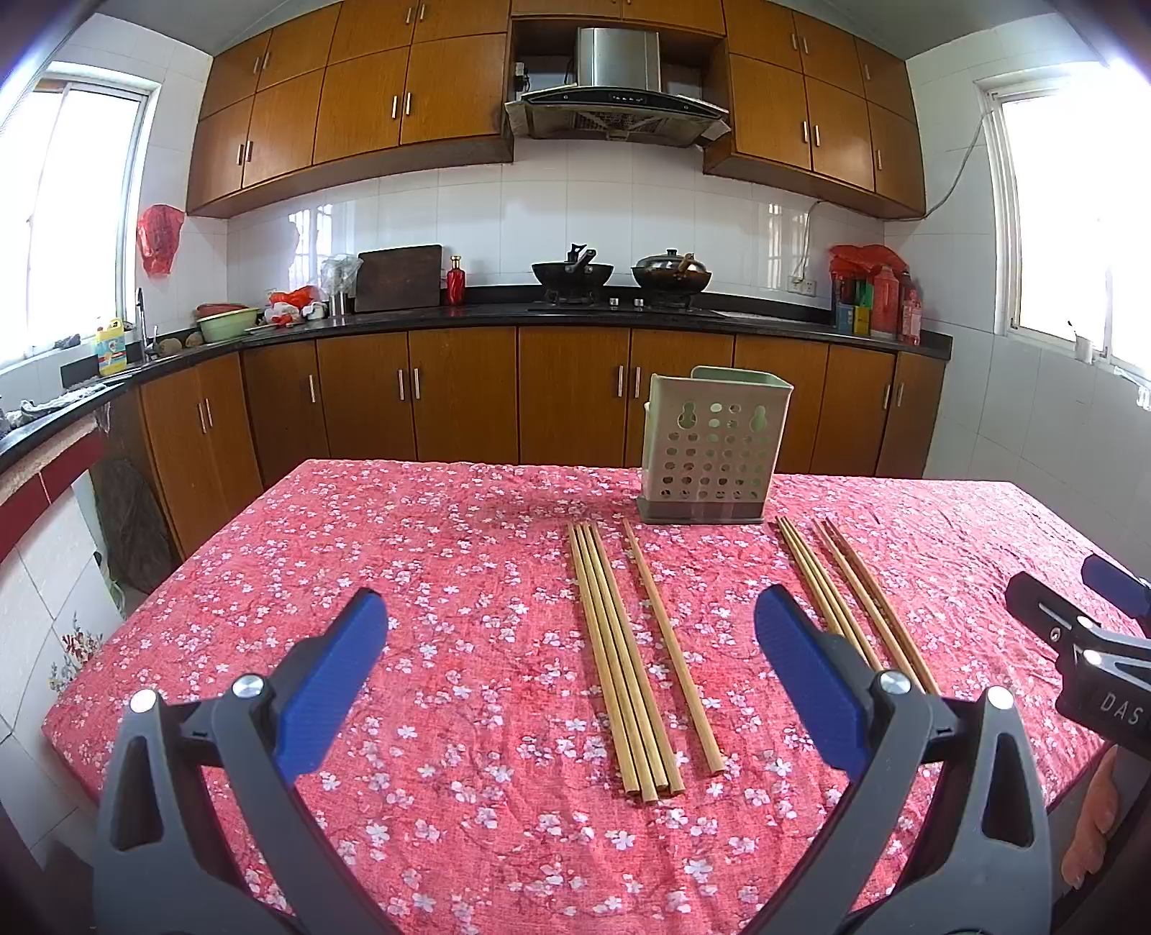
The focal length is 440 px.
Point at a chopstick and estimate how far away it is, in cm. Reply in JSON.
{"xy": [689, 690], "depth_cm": 22.7}
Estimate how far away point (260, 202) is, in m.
1.492
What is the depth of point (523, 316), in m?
1.377
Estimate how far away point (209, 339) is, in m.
1.492
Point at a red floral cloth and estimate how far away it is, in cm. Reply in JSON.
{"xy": [469, 793], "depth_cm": 16.5}
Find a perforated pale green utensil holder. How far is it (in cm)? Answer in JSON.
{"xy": [713, 426], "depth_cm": 37.8}
